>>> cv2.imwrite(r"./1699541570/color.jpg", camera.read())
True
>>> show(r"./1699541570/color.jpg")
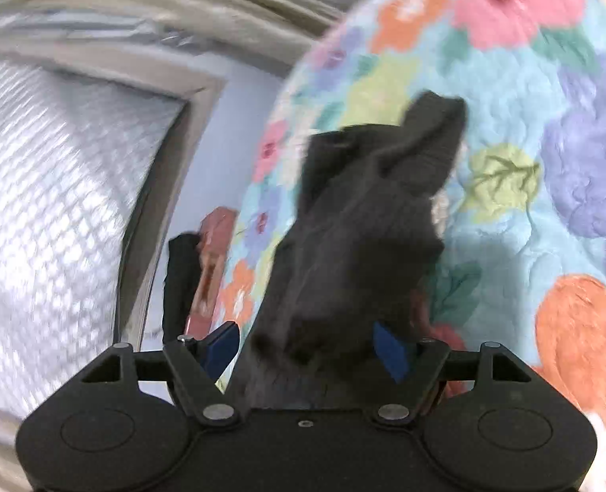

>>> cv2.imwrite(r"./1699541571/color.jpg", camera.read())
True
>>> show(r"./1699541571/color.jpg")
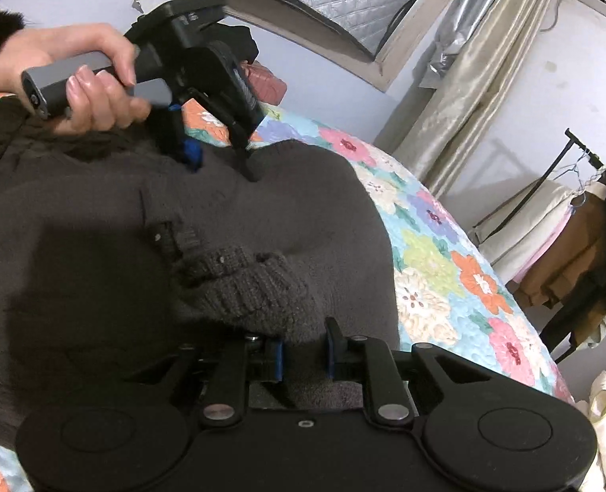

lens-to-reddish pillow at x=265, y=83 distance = 64 centimetres
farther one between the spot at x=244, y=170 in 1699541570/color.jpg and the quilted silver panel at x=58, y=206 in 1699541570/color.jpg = the spot at x=244, y=170 in 1699541570/color.jpg
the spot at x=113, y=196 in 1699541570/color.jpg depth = 78 centimetres
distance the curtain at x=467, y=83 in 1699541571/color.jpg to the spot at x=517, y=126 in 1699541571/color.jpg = 38 centimetres
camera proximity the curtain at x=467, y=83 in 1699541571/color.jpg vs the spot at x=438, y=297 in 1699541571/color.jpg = the spot at x=438, y=297 in 1699541571/color.jpg
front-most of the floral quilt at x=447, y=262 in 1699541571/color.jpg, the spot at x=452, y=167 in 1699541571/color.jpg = the floral quilt at x=447, y=262 in 1699541571/color.jpg
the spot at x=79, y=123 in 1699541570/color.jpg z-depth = 74 centimetres
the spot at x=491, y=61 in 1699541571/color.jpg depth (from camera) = 82 centimetres
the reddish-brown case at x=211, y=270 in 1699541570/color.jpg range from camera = 75 centimetres
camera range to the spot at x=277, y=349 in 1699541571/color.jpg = 10 centimetres
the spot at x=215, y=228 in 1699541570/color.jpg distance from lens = 76 centimetres
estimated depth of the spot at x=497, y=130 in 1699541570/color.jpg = 16 centimetres
